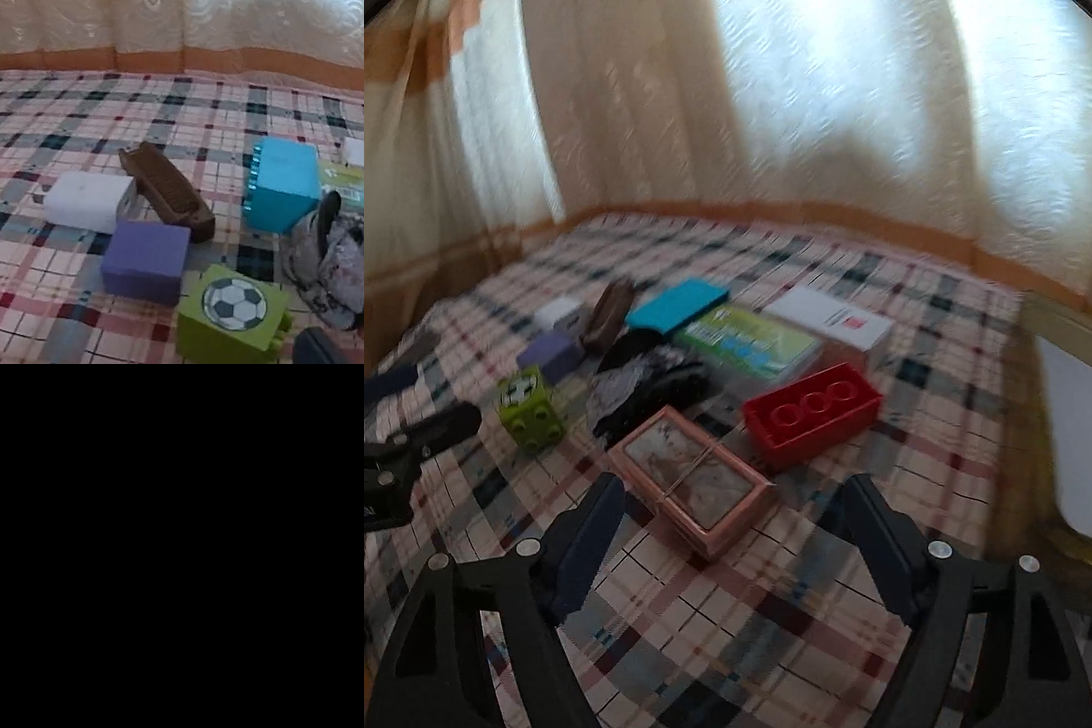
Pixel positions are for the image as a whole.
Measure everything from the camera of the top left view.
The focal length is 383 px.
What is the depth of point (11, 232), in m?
0.23
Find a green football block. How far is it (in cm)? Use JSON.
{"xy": [233, 322], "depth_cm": 13.9}
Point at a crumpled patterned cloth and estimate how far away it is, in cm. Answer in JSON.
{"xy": [329, 261], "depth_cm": 15.9}
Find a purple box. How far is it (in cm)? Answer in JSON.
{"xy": [145, 261], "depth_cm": 18.2}
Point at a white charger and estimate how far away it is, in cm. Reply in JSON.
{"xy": [90, 200], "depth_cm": 21.9}
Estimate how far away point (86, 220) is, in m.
0.22
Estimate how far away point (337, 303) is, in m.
0.16
